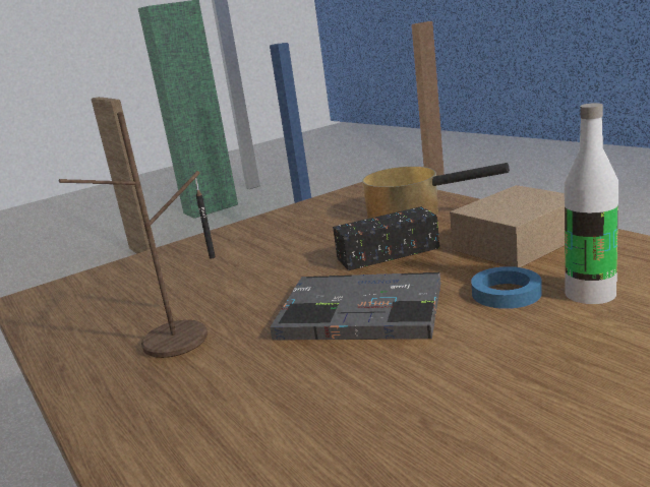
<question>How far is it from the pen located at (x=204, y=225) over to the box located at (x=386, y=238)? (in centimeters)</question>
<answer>36.6</answer>
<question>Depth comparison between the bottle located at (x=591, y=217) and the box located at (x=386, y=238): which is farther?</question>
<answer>box</answer>
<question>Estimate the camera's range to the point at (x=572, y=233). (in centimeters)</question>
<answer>99.5</answer>
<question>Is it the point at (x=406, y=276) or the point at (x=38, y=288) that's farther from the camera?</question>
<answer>point at (x=38, y=288)</answer>
